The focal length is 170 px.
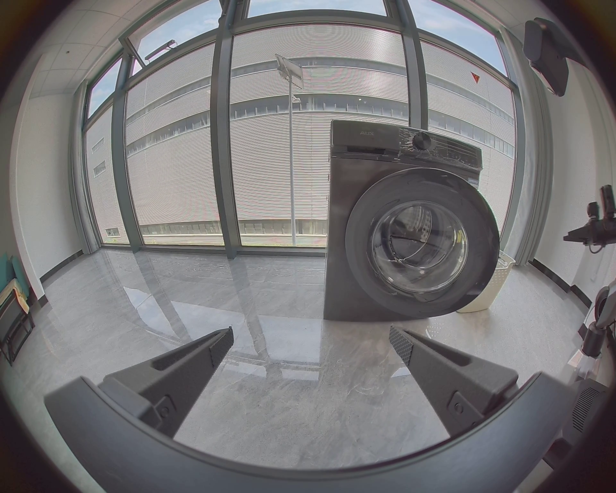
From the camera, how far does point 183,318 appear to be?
739 mm

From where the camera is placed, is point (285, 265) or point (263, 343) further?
point (285, 265)

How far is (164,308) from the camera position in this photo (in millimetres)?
785

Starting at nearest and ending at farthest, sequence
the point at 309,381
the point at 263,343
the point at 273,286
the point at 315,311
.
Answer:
1. the point at 309,381
2. the point at 263,343
3. the point at 315,311
4. the point at 273,286

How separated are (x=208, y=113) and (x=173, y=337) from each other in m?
1.58

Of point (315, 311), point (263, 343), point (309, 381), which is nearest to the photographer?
point (309, 381)

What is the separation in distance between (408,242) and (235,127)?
1426 mm

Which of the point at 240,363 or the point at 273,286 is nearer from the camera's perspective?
the point at 240,363

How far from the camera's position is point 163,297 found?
869 mm

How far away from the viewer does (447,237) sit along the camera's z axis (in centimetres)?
53.5

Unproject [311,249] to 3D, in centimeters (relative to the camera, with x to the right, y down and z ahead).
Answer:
(3.6, 3.1, 142.8)

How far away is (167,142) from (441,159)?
1.98m

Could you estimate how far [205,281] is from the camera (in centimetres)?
106.2

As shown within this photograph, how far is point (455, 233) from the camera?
51.4 cm

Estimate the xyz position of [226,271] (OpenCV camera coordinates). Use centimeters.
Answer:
(-62.0, 20.0, 119.1)

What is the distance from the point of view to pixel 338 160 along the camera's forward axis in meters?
0.48

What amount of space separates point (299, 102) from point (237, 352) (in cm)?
157.4

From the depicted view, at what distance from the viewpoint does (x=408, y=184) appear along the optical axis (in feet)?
1.58

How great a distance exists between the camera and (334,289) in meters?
0.68

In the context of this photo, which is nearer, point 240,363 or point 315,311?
point 240,363

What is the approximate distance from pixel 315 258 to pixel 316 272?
220 mm

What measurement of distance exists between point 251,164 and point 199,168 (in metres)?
0.48

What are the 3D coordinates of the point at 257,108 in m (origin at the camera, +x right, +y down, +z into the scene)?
(-0.384, -1.042, 1.014)
